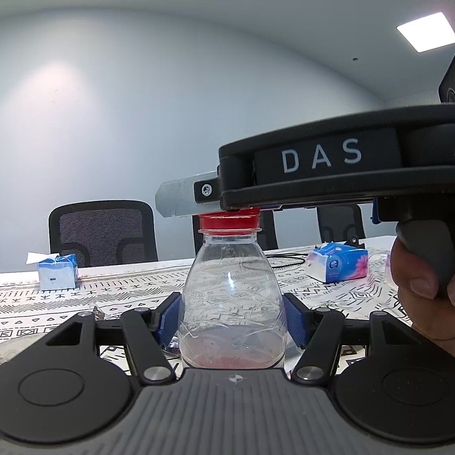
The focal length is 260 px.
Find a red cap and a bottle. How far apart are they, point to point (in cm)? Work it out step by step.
Red cap: at (243, 222), depth: about 13.0 cm
Bottle: at (233, 320), depth: about 12.0 cm
Difference across the image: about 4.7 cm
Depth difference = 13.0 - 12.0 = 1.0 cm
Distance = sqrt(difference across the image^2 + depth difference^2) = sqrt(4.7^2 + 1.0^2) = 4.8 cm
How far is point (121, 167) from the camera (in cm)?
160.8
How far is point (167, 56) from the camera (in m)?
1.693
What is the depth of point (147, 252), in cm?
104.7
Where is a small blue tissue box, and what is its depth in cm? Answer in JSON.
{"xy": [56, 274], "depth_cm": 54.7}
